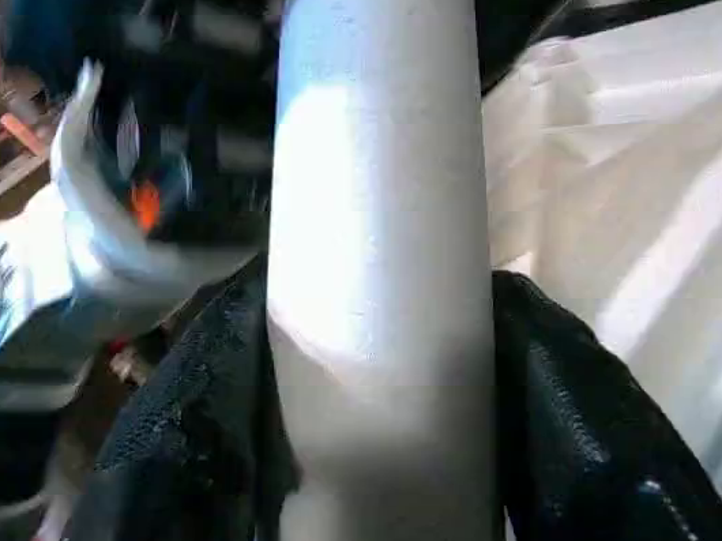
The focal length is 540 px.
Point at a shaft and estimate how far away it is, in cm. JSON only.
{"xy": [380, 241], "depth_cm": 8.1}
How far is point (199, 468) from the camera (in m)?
0.063
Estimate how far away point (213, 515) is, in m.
0.066
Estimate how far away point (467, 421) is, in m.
0.077
